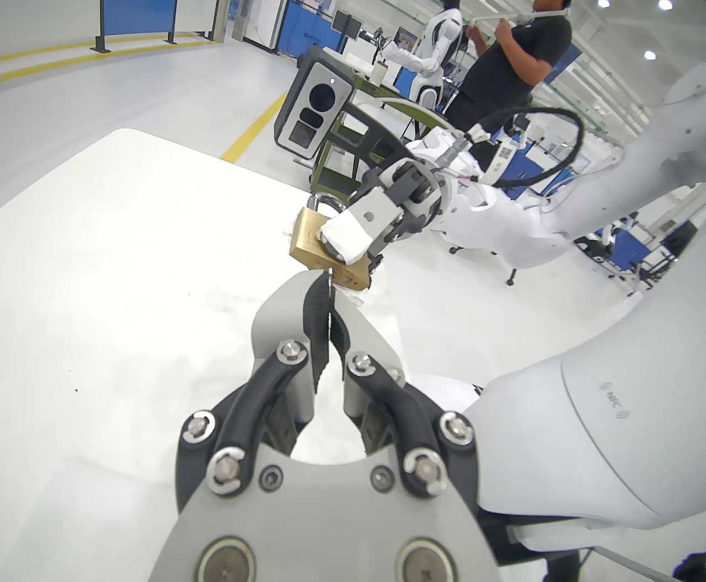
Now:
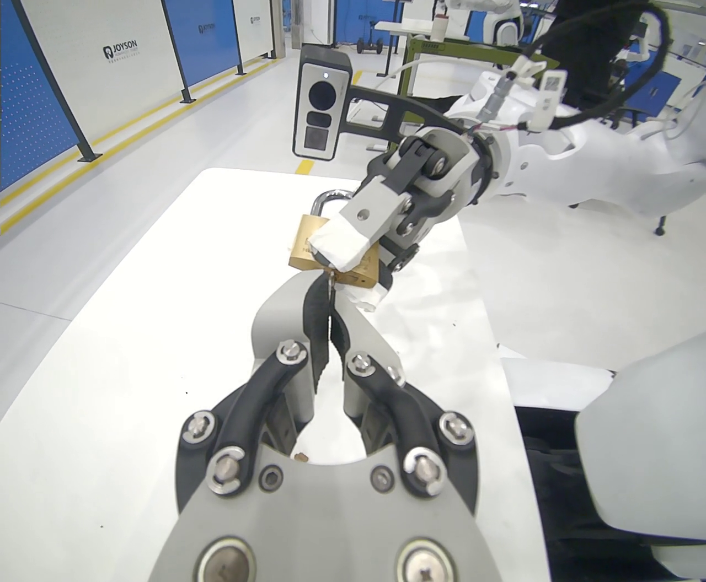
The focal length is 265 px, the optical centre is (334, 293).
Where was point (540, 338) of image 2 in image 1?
[421, 356]
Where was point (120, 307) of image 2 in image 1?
out of view
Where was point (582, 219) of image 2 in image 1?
[457, 263]
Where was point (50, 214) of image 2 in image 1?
out of view
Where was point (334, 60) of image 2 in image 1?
[342, 70]
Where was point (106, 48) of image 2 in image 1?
out of view
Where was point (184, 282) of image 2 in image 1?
[80, 253]
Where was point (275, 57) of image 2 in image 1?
[212, 39]
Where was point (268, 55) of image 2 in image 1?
[205, 34]
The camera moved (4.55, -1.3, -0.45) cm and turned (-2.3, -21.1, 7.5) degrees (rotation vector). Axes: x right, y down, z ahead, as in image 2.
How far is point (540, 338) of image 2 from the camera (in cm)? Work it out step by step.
Same point in image 1: (421, 356)
Lens distortion: too large to triangulate
Depth ≈ 114.7 cm
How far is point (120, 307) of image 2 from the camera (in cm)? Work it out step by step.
Same point in image 1: out of view, so can't triangulate
Depth ≈ 36.5 cm
